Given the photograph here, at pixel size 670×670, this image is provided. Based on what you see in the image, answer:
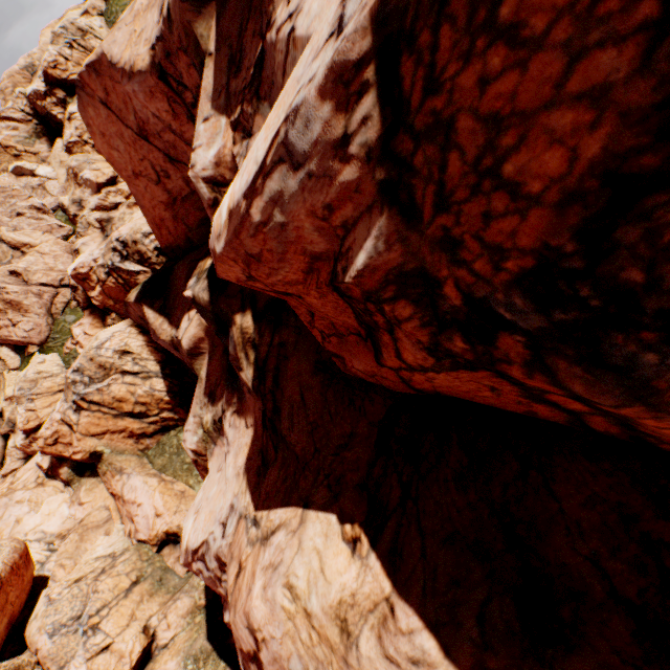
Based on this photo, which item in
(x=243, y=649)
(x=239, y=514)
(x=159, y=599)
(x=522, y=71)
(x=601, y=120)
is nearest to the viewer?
(x=601, y=120)

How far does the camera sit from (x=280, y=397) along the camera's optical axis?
12.7m

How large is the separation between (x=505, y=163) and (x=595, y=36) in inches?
41.8

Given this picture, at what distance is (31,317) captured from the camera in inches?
1329

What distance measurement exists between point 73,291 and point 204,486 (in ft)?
93.3

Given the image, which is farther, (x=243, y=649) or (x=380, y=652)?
(x=243, y=649)

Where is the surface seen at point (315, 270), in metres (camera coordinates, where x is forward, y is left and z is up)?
(7.15, 0.41, 1.37)

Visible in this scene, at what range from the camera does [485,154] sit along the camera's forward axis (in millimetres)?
3549

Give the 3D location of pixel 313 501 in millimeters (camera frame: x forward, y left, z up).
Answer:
(9773, 626, -4871)

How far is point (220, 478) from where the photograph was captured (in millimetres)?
16453

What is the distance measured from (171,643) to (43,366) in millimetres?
27154

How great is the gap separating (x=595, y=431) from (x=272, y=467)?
32.5 feet

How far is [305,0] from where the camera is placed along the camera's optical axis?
729 centimetres

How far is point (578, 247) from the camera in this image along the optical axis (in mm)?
3271

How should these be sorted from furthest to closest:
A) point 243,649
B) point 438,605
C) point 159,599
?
point 159,599 → point 243,649 → point 438,605

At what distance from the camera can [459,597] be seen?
654 cm

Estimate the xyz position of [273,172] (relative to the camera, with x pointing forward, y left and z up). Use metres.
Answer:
(6.04, 1.10, 2.93)

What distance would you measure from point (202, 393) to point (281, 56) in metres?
17.3

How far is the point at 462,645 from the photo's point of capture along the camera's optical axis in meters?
6.22

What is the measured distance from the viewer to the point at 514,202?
11.5ft

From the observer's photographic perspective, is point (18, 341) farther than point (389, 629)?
Yes

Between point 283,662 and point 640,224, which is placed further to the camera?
point 283,662

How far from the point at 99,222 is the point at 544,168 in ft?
147
